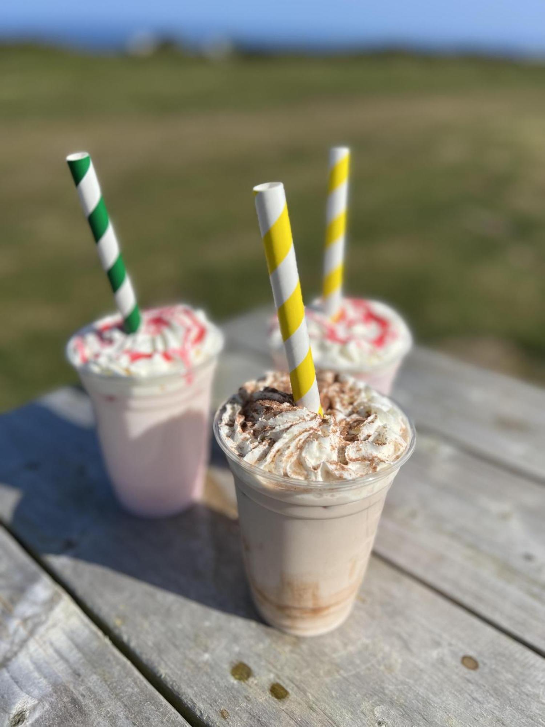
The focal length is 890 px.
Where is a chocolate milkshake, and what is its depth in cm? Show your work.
Location: (310, 491)
Endpoints: (301, 633), (319, 373)
Size in the image = √((319 - 301)² + (633 - 373)²) = 261 px
True size ≈ 12.9 cm
Depth = focal length · true size / size in the image = 890 · 12.9 / 261 = 44.0 cm
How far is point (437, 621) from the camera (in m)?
0.472
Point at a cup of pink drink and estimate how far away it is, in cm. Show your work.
Location: (152, 403)
Endpoints: (144, 310), (159, 515)
Size in the image = √((159 - 144)² + (515 - 310)²) = 206 px
True size ≈ 12.4 cm
Depth = focal length · true size / size in the image = 890 · 12.4 / 206 = 53.6 cm
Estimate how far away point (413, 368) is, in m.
0.731
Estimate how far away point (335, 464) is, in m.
0.420
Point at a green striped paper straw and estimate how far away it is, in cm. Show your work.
Location: (104, 237)
Endpoints: (76, 154), (134, 331)
Size in the image = √((134 - 76)² + (331 - 154)²) = 186 px
True size ≈ 10.7 cm
Depth = focal length · true size / size in the image = 890 · 10.7 / 186 = 51.2 cm
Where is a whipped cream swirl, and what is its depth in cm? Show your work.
Location: (310, 434)
Endpoints: (218, 422), (410, 435)
Size in the image = √((410 - 218)² + (435 - 422)²) = 192 px
True size ≈ 9.5 cm
Depth = focal length · true size / size in the image = 890 · 9.5 / 192 = 44.0 cm
